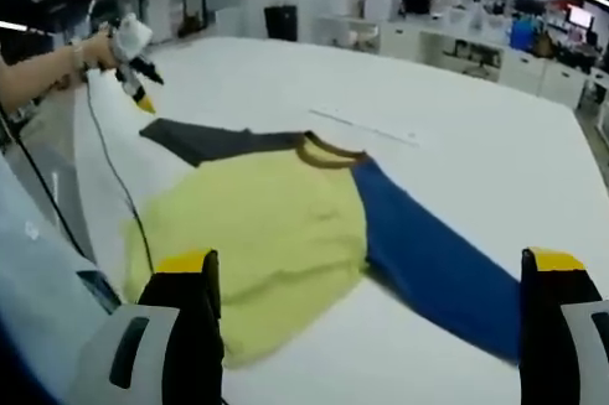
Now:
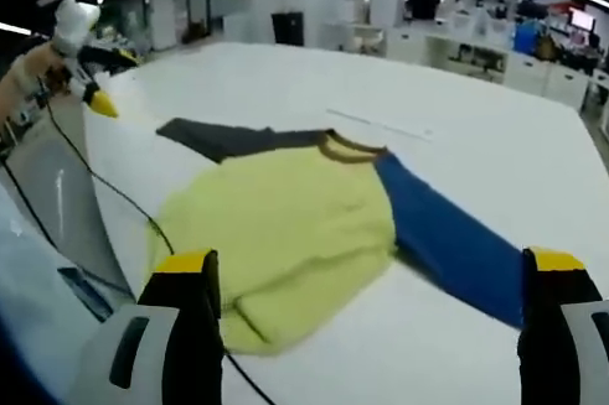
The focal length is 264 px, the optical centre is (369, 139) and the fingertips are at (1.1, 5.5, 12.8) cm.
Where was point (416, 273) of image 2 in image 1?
[386, 290]
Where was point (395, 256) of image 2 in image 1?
[365, 273]
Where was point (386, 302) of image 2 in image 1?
[353, 321]
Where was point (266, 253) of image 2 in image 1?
[235, 264]
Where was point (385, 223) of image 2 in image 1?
[357, 235]
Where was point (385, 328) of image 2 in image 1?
[350, 347]
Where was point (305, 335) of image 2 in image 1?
[270, 350]
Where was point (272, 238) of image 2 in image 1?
[242, 248]
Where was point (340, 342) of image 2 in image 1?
[306, 358]
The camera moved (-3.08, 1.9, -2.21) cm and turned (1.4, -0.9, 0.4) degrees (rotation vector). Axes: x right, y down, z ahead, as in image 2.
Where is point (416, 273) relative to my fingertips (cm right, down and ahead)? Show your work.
In image 1: (386, 290)
Lens distortion: too large to triangulate
Depth by eye: about 28.2 cm
Right of the camera: about 5.6 cm
Down from the camera: about 16.0 cm
Offset = (right, down, depth) - fingertips = (5.6, 16.0, 28.2) - (1.1, 5.5, 12.8) = (4.5, 10.5, 15.4) cm
Would closing now pinch that exact spot? no
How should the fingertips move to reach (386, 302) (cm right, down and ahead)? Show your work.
In image 1: (353, 321)
Lens distortion: too large to triangulate
Depth by eye: about 24.7 cm
Right of the camera: about 1.8 cm
Down from the camera: about 17.9 cm
Offset = (right, down, depth) - fingertips = (1.8, 17.9, 24.7) - (1.1, 5.5, 12.8) = (0.7, 12.4, 11.9) cm
Would closing now pinch that exact spot? no
